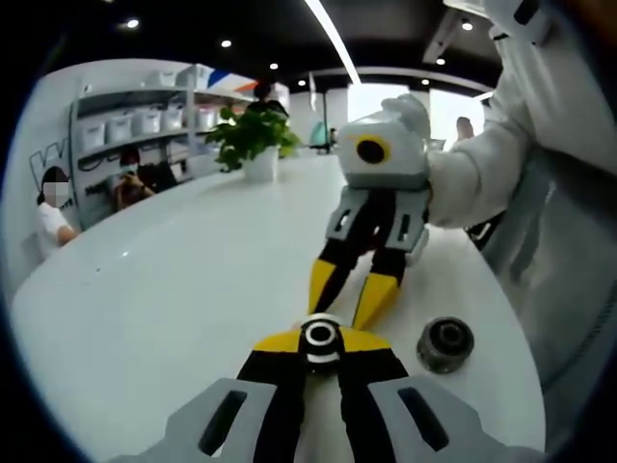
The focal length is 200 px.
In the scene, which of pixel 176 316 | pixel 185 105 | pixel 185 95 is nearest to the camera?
pixel 176 316

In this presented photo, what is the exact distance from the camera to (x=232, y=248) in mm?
268

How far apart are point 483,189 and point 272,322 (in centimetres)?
28.6

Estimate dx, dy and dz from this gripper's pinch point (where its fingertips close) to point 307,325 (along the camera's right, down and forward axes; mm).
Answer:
(-9, -1, 7)

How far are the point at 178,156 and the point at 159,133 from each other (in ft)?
2.520

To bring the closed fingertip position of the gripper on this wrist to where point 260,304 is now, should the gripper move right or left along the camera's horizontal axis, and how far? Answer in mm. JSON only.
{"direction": "left", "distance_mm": 52}

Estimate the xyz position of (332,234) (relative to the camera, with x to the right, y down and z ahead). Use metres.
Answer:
(0.014, -0.001, 0.177)

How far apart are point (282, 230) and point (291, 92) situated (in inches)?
218.04

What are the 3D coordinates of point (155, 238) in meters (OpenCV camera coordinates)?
(-0.314, 0.005, 0.313)

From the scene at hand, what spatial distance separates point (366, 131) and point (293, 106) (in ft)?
18.084

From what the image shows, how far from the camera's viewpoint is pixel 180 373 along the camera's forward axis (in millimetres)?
98

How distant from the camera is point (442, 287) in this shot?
173 millimetres

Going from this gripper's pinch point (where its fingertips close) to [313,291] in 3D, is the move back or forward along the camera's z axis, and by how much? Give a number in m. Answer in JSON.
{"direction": "forward", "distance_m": 0.038}

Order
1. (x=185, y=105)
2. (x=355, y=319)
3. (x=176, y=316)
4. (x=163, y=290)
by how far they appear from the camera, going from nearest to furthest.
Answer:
(x=355, y=319)
(x=176, y=316)
(x=163, y=290)
(x=185, y=105)

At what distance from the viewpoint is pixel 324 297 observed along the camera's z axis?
0.151 m

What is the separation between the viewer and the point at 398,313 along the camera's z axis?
0.152 metres

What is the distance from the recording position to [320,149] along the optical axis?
1.950 metres

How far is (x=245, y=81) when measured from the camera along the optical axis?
2.966 meters

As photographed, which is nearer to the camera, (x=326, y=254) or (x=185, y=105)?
(x=326, y=254)

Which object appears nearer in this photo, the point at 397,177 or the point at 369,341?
the point at 369,341

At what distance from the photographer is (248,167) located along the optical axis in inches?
28.39

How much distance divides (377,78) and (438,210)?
5.401 m

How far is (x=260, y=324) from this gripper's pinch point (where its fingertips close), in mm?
60

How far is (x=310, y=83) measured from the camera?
158.6cm

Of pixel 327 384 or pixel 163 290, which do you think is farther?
pixel 163 290

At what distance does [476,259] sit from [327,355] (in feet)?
0.767

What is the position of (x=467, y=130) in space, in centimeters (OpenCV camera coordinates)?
(117.9, -81.9, 110.5)
